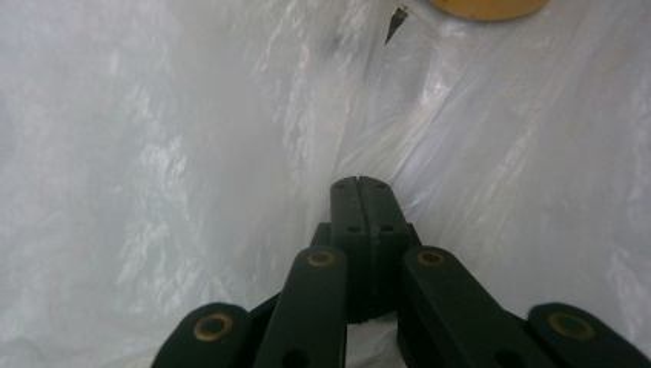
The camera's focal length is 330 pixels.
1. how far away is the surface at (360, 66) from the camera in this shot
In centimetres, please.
12.2cm or so.
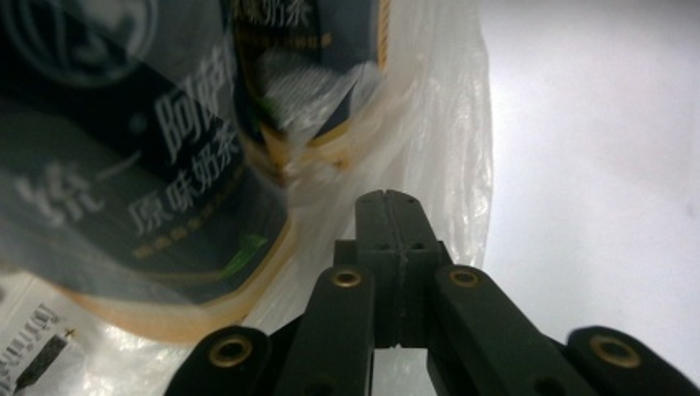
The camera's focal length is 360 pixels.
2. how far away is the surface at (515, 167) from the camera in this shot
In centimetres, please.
14.2cm or so.
